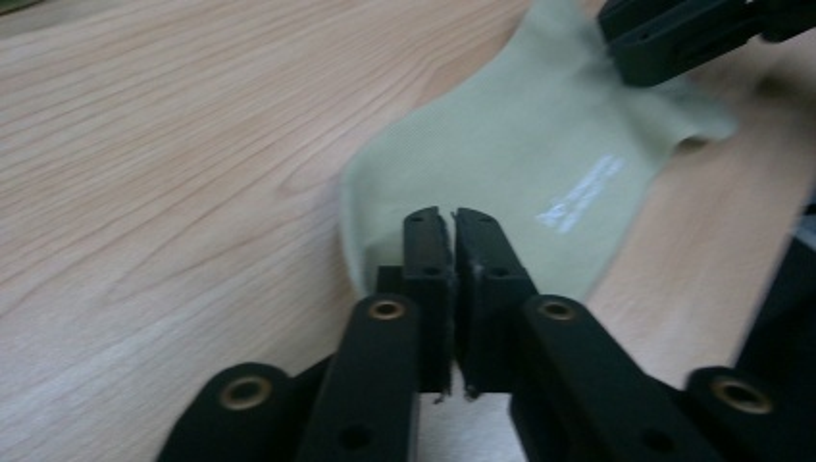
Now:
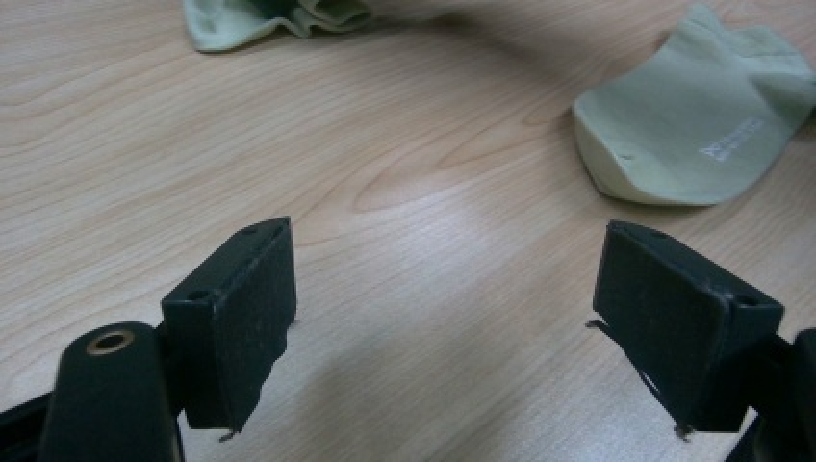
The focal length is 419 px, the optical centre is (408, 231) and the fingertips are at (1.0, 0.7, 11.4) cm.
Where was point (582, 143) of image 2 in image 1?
[347, 222]
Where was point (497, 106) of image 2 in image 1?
[247, 160]
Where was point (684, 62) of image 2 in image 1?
[528, 73]
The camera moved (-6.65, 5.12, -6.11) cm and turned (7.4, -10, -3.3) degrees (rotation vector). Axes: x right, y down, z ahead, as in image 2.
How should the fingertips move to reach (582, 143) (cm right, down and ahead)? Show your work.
In image 1: (347, 222)
Lens distortion: small
Corrected for the turn = (347, 222) rotated by (-7.4, 10, 3.3) degrees = (420, 275)
Shift in x = 420 - 582 = -162 px
Pixels from centre = 420 - 408 = 12 px
Depth = (focal length × move right - pixels from centre × move ahead) / shift = (419 × (-6.65) - 12 × (-6.11)) / (-162) = (-2786.35 - (-73.32)) / (-162) = -2713.03 / (-162) = 16.7 cm
Right of the camera = (x - centre x) × depth / focal length = (582 - 408) × 16.7 / 419 = 6.9 cm
Down from the camera = (y - centre y) × depth / focal length = (143 - 231) × 16.7 / 419 = -3.5 cm
From the fingertips = (right, down, depth) - fingertips = (6.9, -3.5, 16.7) - (1.0, 0.7, 11.4) = (5.9, -4.2, 5.3) cm
If I closed now, would that point be between the fingertips? no
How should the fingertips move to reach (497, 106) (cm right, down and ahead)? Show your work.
In image 1: (247, 160)
Lens distortion: small
Corrected for the turn = (247, 160) rotated by (-7.4, 10, 3.3) degrees = (331, 210)
Shift in x = 331 - 497 = -166 px
Pixels from centre = 331 - 408 = -77 px
Depth = (focal length × move right - pixels from centre × move ahead) / shift = (419 × (-6.65) - (-77) × (-6.11)) / (-166) = (-2786.35 - 470.47) / (-166) = -3256.82 / (-166) = 19.6 cm
Right of the camera = (x - centre x) × depth / focal length = (497 - 408) × 19.6 / 419 = 4.2 cm
Down from the camera = (y - centre y) × depth / focal length = (106 - 231) × 19.6 / 419 = -5.8 cm
From the fingertips = (right, down, depth) - fingertips = (4.2, -5.8, 19.6) - (1.0, 0.7, 11.4) = (3.2, -6.5, 8.2) cm
If I closed now, would that point be between the fingertips? no
